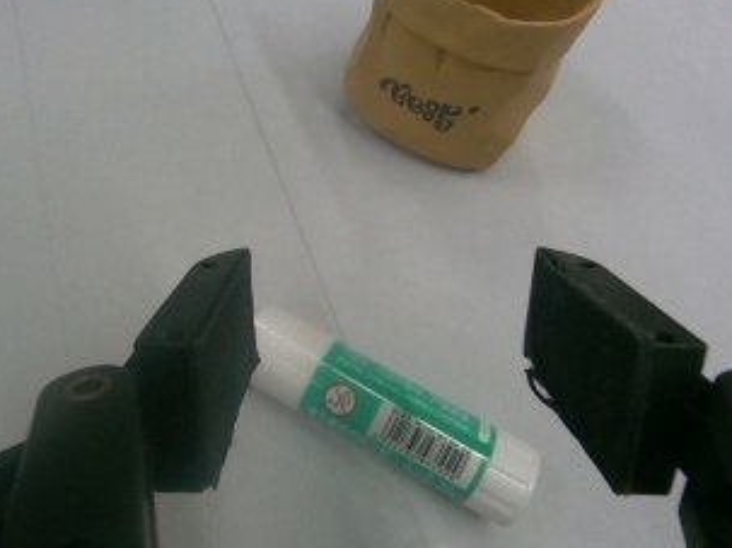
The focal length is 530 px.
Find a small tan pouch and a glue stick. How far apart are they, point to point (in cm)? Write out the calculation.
Small tan pouch: pixel (469, 54), depth ≈ 17.5 cm
Glue stick: pixel (390, 409), depth ≈ 15.4 cm
Difference in the image plane ≈ 11.6 cm
Depth difference = 17.5 - 15.4 = 2.1 cm
Total distance = √(difference in the image plane² + depth difference²) = √(11.6² + 2.1²) = 11.8 cm
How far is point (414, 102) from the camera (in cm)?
20.1
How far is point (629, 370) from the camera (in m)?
0.072
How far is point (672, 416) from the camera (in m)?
0.071
